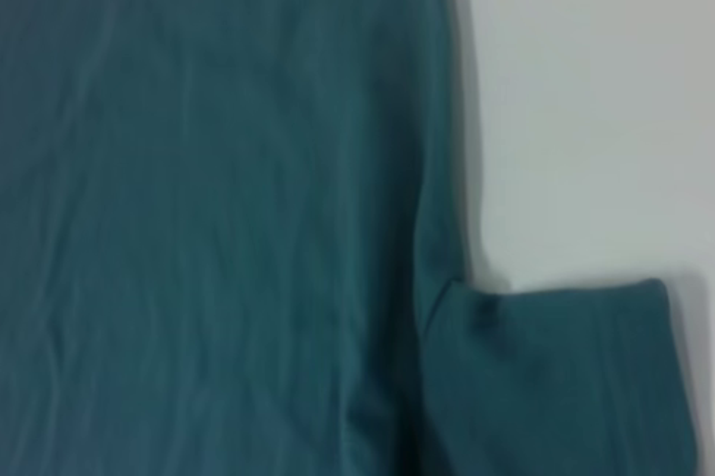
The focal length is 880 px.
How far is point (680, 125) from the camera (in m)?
0.283
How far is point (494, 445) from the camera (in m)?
0.280
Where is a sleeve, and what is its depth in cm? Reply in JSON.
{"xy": [560, 445], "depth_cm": 26.8}
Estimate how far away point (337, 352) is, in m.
0.331
